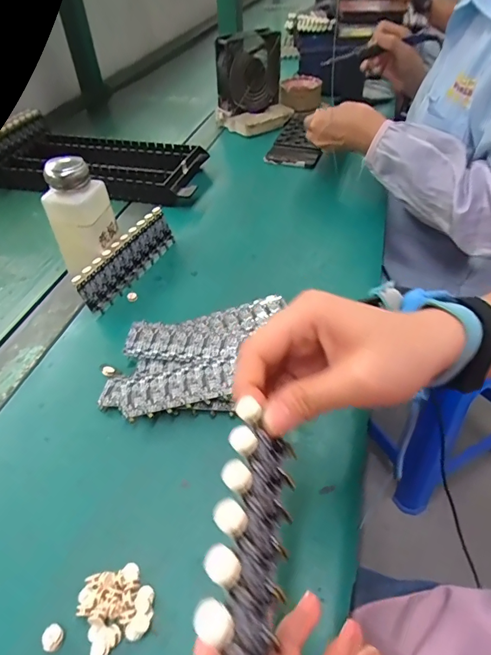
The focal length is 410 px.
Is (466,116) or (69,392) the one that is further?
(466,116)

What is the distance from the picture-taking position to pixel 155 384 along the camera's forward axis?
13.70 inches

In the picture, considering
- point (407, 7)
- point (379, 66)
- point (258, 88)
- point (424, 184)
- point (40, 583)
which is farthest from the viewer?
point (407, 7)

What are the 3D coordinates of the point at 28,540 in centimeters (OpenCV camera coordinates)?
(-15.0, 14.7, 28.4)

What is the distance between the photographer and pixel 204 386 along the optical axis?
13.51 inches

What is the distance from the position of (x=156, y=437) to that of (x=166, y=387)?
0.041m

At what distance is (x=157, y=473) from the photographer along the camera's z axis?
1.038ft

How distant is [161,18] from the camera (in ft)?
4.693

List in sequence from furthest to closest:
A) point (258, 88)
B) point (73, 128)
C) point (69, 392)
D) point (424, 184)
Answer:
1. point (73, 128)
2. point (258, 88)
3. point (424, 184)
4. point (69, 392)

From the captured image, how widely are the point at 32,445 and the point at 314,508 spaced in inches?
8.95

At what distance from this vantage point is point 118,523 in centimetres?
29.2

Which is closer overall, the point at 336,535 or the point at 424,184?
the point at 336,535

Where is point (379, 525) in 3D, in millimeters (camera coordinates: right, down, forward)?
(319, 470, 974)

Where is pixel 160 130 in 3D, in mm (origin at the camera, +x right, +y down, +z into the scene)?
(-192, -446, 927)

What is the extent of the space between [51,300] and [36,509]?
0.745ft

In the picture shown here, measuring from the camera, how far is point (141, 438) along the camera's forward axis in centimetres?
33.5

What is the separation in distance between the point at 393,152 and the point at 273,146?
244 millimetres

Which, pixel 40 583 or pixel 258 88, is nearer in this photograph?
pixel 40 583

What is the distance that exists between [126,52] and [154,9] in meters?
0.211

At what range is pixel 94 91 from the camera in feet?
3.090

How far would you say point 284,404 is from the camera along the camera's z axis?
197mm

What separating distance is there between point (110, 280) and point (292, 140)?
42.3cm

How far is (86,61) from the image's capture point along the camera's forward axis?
896 mm
